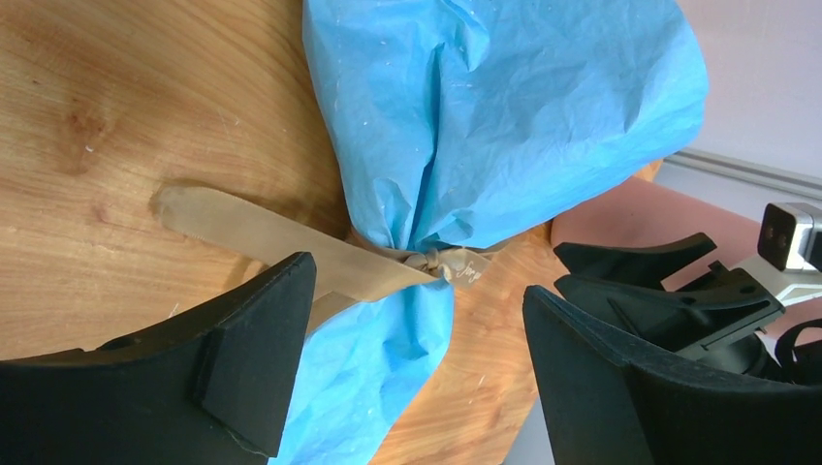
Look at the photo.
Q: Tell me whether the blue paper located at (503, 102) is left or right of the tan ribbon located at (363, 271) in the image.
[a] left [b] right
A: [b] right
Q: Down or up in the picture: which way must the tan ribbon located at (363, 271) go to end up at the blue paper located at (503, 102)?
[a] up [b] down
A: [a] up
